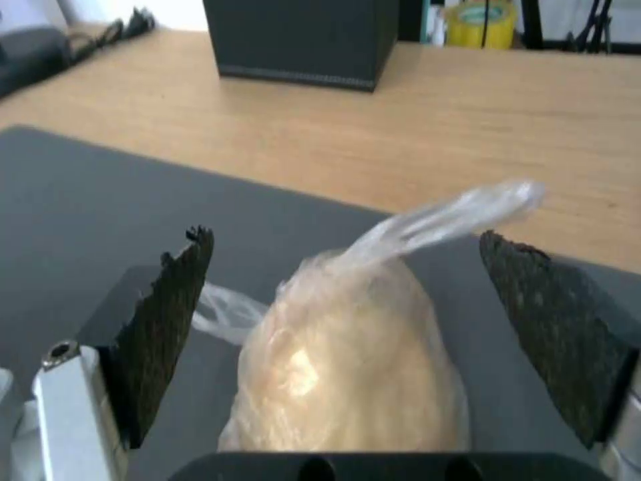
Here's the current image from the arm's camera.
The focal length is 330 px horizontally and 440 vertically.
I'd like the distance from the camera to the bag at pixel <348, 367>. I'd estimate 11.4 centimetres.
I'd like the distance from the camera to the point at <619, 125>. I'd estimate 27.3 centimetres.
I'd like the distance from the camera to the point at <243, 338>. I'd estimate 19.2 centimetres.
I'd like the distance from the camera to the point at <153, 57>. I'd estimate 47.6 centimetres.
I'd like the distance from the camera to the point at <32, 108>. I'd estimate 40.7 centimetres.
I'd like the distance from the camera to the point at <276, 352>. I'd estimate 12.1 centimetres.
